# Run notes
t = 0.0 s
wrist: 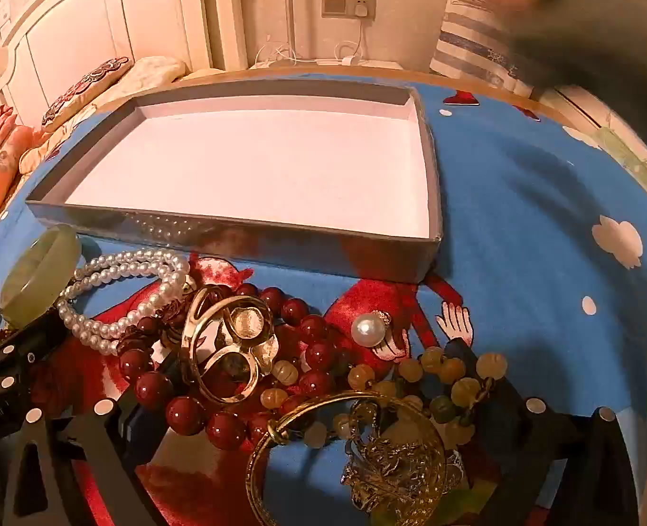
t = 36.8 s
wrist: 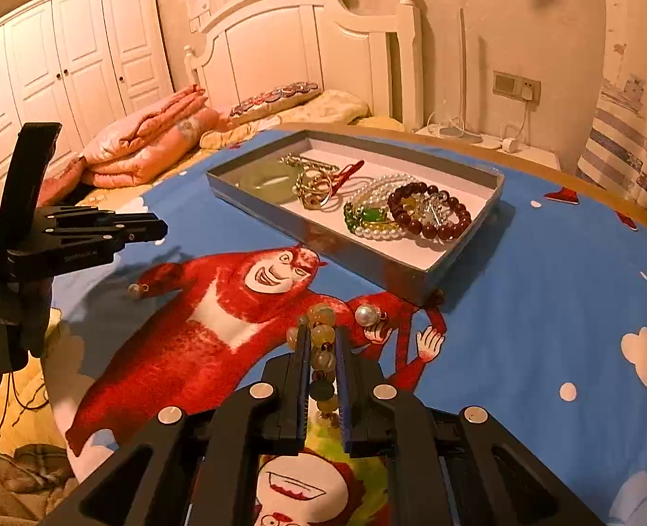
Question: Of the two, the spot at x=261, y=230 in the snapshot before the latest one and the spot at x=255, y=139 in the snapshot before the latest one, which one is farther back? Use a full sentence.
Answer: The more distant is the spot at x=255, y=139 in the snapshot before the latest one.

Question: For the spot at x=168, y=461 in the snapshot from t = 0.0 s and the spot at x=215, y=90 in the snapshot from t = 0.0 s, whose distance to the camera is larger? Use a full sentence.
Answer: The spot at x=215, y=90 in the snapshot from t = 0.0 s lies farther out.

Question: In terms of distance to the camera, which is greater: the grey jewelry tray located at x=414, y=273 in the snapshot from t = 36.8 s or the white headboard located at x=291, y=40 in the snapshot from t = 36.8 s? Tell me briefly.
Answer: the white headboard

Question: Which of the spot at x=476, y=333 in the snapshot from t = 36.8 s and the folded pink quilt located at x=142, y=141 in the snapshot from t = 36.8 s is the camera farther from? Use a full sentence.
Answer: The folded pink quilt located at x=142, y=141 in the snapshot from t = 36.8 s is the more distant one.

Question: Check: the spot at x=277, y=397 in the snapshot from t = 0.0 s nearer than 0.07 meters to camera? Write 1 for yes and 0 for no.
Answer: 0

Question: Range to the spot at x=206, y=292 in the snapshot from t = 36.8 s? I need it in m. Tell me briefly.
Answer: It's 0.215 meters away.

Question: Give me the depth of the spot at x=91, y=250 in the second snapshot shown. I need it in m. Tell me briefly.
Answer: Close to 0.154 meters.

